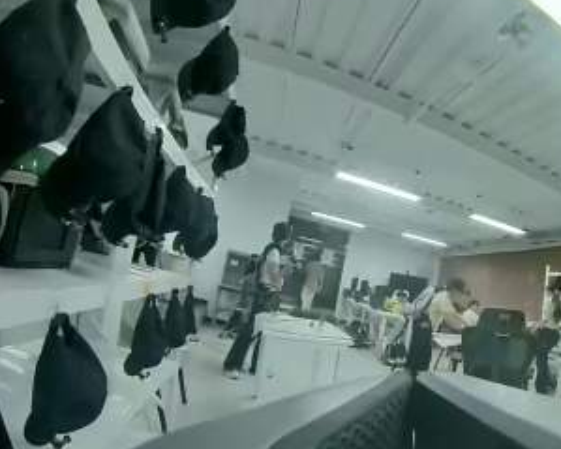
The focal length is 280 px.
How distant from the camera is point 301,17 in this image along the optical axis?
74.75 inches

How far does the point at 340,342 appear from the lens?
1.799 m

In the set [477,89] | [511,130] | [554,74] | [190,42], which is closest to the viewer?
[190,42]

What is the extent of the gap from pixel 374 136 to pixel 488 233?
8.334 ft

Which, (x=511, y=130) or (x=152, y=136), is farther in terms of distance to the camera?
(x=511, y=130)

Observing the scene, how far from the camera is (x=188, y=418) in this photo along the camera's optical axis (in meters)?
1.877

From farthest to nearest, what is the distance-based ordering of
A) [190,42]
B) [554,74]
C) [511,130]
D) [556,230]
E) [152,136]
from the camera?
[556,230] → [511,130] → [554,74] → [190,42] → [152,136]

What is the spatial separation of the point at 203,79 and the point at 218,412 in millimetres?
2169

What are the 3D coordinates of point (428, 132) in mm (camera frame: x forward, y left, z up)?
(2341, -1324, 903)

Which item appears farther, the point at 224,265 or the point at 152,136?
the point at 224,265

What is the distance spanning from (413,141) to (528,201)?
2111 millimetres

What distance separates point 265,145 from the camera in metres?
4.141

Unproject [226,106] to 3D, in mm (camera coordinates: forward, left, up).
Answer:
(1348, 272, 538)

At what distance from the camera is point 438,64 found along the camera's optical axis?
1761 mm

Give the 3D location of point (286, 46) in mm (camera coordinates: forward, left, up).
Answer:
(2238, 46, 1466)

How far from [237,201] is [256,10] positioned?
277.9 cm

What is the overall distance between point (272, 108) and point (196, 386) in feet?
9.394

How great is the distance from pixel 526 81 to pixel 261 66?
2.147 meters

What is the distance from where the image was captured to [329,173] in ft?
13.424

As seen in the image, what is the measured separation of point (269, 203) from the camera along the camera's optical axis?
4422 mm

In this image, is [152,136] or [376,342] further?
[376,342]

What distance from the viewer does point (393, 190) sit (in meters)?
3.423

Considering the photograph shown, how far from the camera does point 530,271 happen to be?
3123mm
